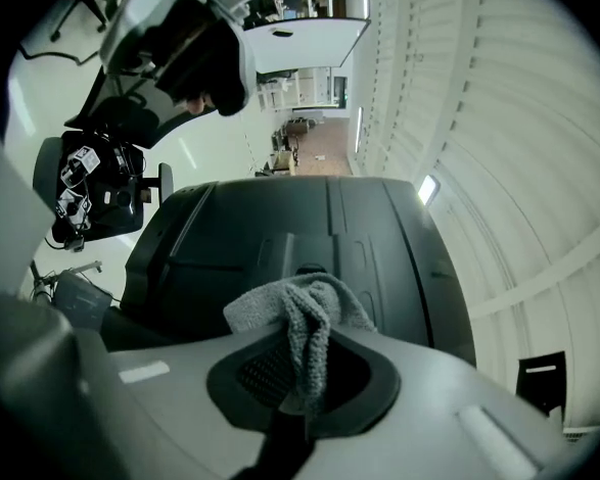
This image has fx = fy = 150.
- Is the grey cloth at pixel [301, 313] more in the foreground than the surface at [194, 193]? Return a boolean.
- true
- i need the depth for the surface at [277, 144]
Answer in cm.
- 439.4 cm
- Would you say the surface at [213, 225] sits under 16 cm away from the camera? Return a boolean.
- false
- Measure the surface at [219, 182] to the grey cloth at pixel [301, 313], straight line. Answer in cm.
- 44.1 cm
